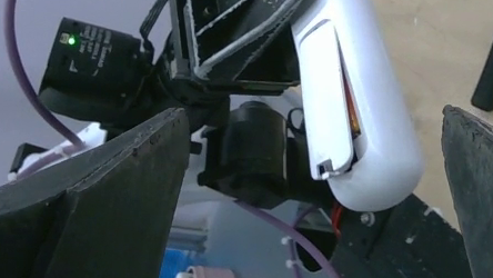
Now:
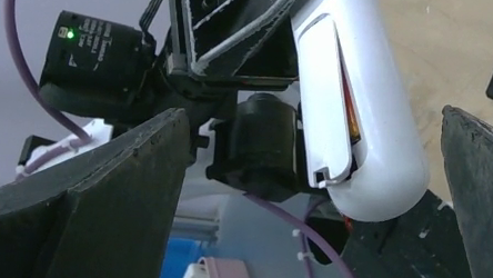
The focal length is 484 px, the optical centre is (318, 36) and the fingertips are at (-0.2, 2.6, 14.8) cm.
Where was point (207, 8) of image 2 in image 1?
[209, 15]
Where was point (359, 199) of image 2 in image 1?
[359, 190]
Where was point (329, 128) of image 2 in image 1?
[331, 124]
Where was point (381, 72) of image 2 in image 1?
[379, 74]
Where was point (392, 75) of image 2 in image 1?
[389, 76]
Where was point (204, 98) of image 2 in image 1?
[201, 104]
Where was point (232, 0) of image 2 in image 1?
[235, 8]
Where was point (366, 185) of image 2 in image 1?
[367, 176]
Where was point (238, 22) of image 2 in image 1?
[239, 29]
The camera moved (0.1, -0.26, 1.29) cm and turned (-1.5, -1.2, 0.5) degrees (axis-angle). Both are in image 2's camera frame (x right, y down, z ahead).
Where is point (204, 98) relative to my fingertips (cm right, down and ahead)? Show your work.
Same point in image 1: (201, 104)
Lens distortion: small
Without the rotation = (201, 104) rotated by (1.5, 1.2, -0.5) degrees = (213, 92)
Disparity in x = 213 - 204 = 9 px, too small to triangulate
Depth by eye ≈ 31.0 cm
Right of the camera = (x - centre x) × depth / focal length = (204 - 318) × 31.0 / 484 = -7.3 cm
Down from the camera = (y - centre y) × depth / focal length = (98 - 36) × 31.0 / 484 = 4.0 cm
Offset = (right, down, depth) - fingertips = (-7.3, 4.0, 31.0) - (-0.2, 2.6, 14.8) = (-7.1, 1.4, 16.2) cm
Would the fingertips close on that exact spot? no
